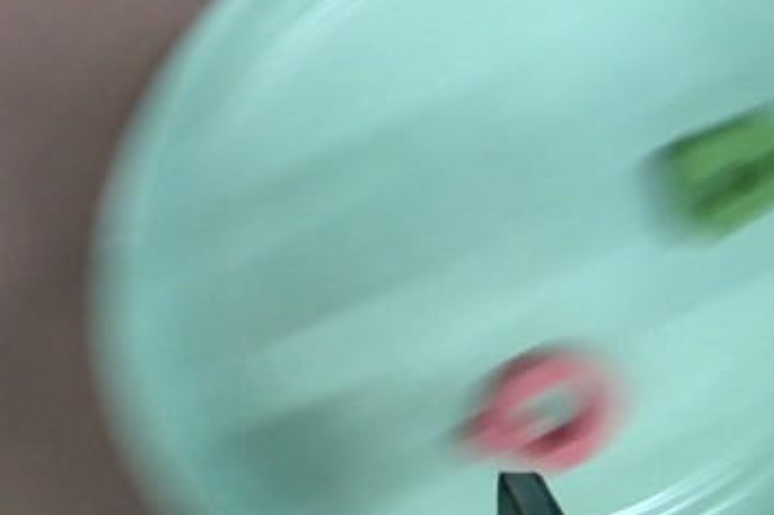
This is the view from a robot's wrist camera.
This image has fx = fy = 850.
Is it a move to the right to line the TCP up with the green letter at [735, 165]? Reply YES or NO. YES
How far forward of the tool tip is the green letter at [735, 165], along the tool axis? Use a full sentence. The axial distance from the jaws to the green letter at [735, 165] is 4.0 cm.
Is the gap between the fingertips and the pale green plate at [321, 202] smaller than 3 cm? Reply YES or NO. NO
